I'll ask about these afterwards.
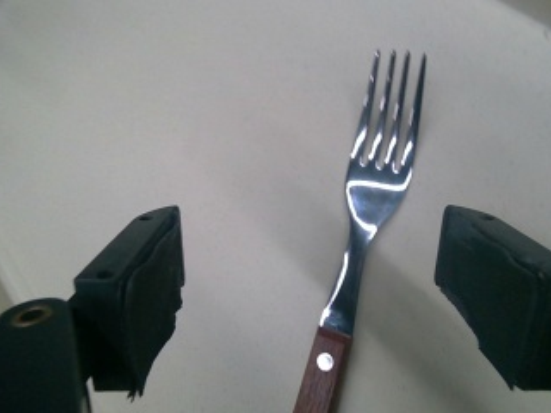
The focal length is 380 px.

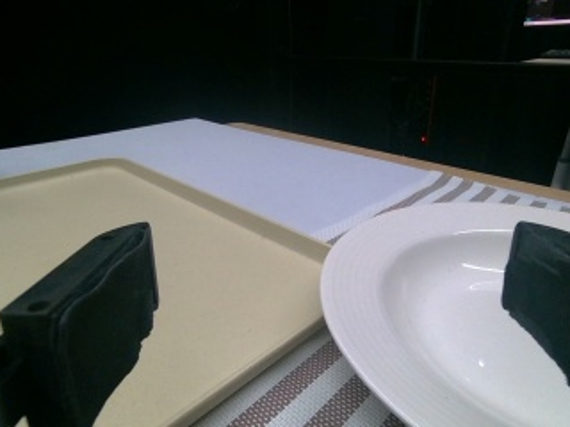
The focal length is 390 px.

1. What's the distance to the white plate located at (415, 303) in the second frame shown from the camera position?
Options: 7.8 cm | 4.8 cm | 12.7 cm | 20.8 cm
20.8 cm
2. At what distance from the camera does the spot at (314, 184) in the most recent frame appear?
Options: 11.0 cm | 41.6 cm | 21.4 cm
41.6 cm
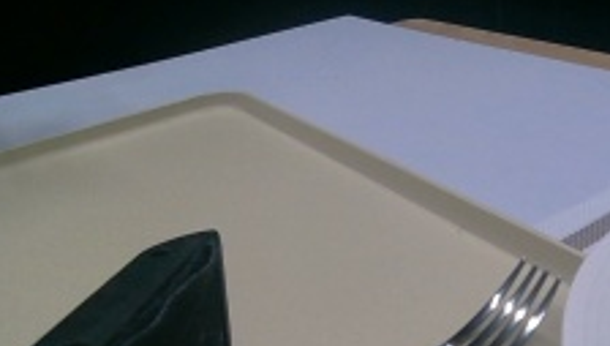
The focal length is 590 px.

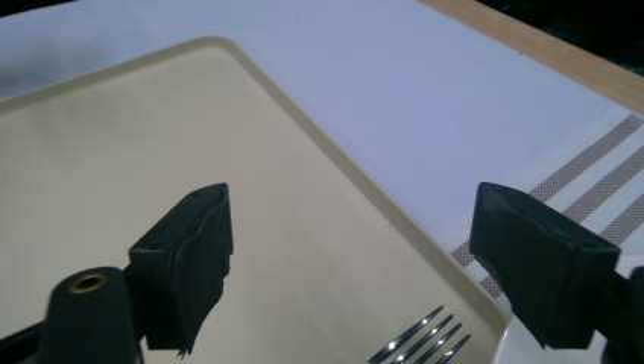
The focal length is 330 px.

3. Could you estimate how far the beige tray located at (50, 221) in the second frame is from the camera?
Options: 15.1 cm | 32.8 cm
32.8 cm
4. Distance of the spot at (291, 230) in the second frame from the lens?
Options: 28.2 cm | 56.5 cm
28.2 cm
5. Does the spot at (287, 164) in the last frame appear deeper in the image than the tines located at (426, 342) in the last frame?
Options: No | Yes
Yes
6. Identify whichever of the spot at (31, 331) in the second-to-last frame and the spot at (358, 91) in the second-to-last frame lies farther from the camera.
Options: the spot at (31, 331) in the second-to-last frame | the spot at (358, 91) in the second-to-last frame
the spot at (358, 91) in the second-to-last frame
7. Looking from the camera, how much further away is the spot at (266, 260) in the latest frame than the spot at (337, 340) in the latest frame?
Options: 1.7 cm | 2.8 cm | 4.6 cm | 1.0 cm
2.8 cm
